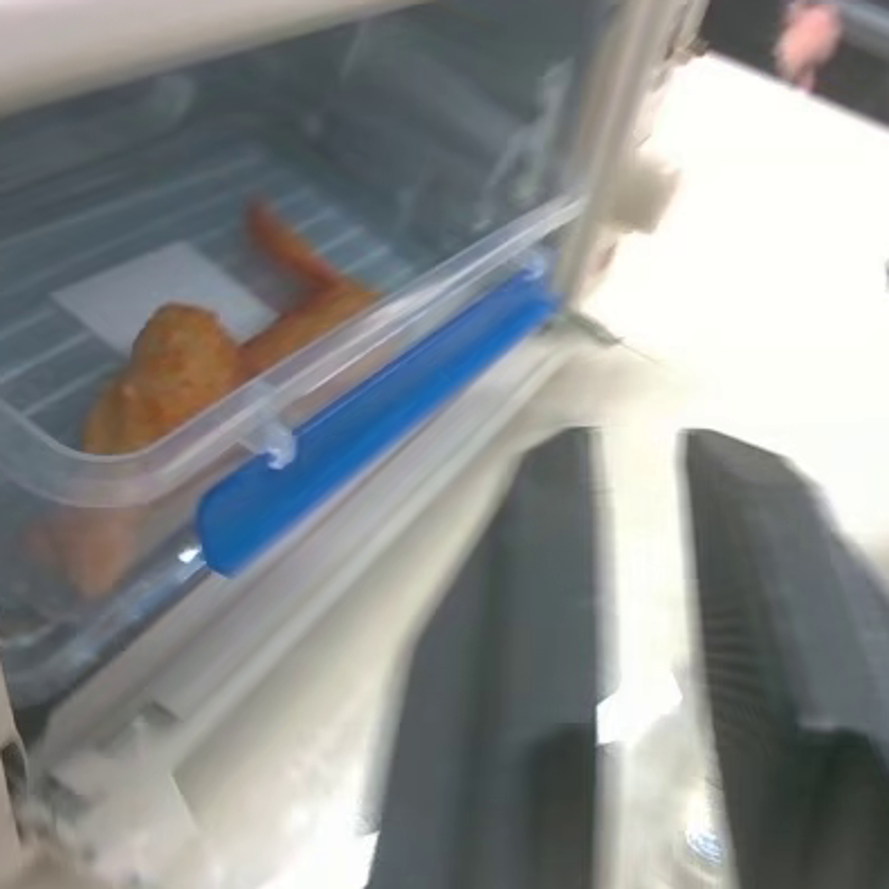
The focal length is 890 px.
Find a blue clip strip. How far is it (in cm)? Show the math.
Position in the image: (378, 411)
Edge pixels: (351, 391), (394, 445)
Apparent size = √((394 − 351)² + (445 − 391)²) = 69 px
Physical size ≈ 2.0 cm
Depth = focal length × physical size ÷ apparent size = 890 × 2.0 ÷ 69 = 25.8 cm
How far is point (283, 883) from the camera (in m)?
0.197
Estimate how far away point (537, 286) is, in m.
0.349
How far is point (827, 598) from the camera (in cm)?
6.8
